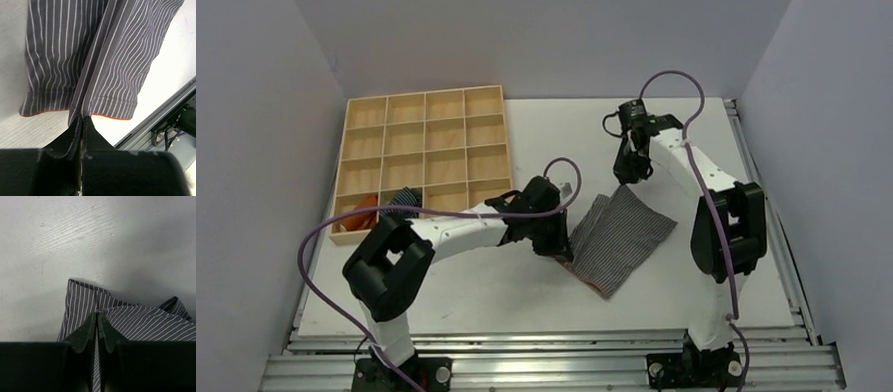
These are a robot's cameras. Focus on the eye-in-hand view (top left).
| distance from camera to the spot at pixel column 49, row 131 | 0.19 m |
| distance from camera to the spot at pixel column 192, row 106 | 0.41 m |
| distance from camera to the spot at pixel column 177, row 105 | 0.39 m |
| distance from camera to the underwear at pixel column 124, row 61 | 0.20 m |
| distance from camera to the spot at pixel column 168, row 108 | 0.37 m |
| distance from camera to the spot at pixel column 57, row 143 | 0.08 m |
